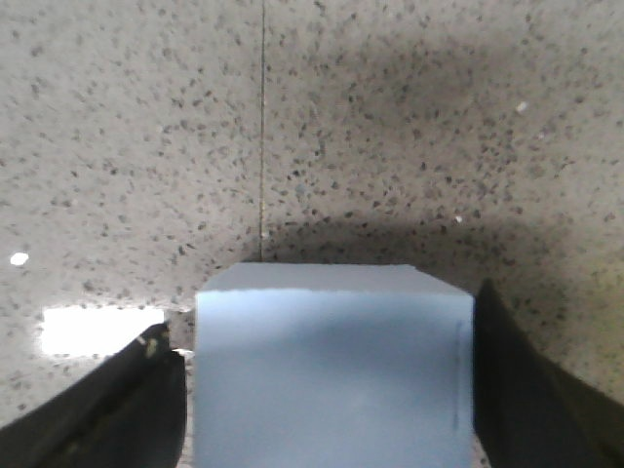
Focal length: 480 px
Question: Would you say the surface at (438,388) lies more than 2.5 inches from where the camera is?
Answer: yes

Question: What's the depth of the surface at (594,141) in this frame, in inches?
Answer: around 6.5 inches

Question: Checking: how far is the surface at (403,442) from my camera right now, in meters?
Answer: around 0.103 meters

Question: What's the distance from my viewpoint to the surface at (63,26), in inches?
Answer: around 6.3 inches

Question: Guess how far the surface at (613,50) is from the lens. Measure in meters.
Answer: around 0.165 meters

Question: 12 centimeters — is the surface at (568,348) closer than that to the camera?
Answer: no

